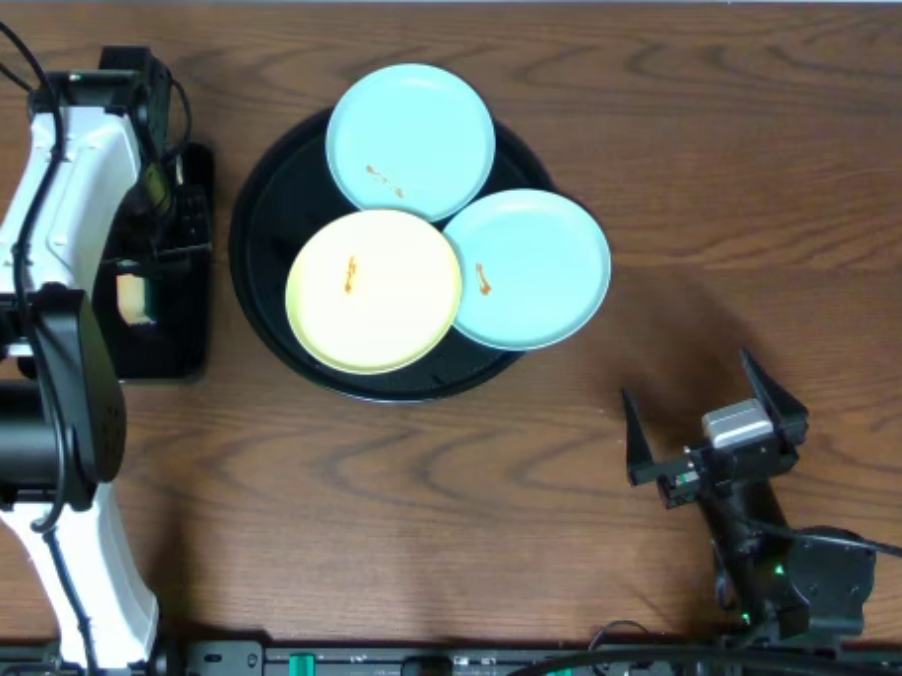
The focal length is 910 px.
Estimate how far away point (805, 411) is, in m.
0.684
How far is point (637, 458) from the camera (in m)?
0.706
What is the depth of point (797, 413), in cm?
68.5
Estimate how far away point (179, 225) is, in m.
0.795
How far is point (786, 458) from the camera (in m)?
0.677
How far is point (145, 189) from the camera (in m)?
0.719
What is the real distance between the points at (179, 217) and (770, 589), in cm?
54.7
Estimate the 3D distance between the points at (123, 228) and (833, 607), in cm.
60.0
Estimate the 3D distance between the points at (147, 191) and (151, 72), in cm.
10.4
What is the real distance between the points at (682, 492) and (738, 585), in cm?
7.8
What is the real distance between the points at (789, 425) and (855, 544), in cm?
12.2
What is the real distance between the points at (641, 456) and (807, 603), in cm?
16.1
